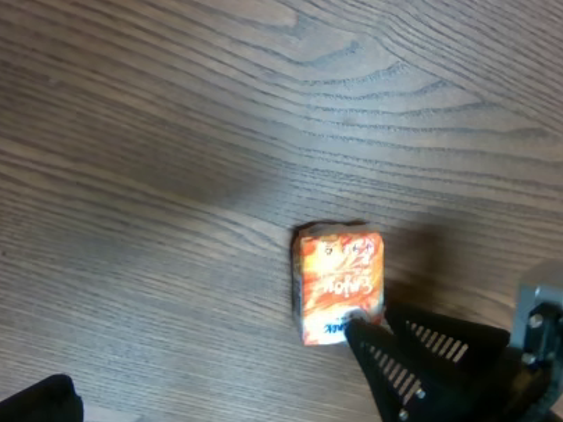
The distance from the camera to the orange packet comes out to 28 cm.
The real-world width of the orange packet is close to 6 cm.
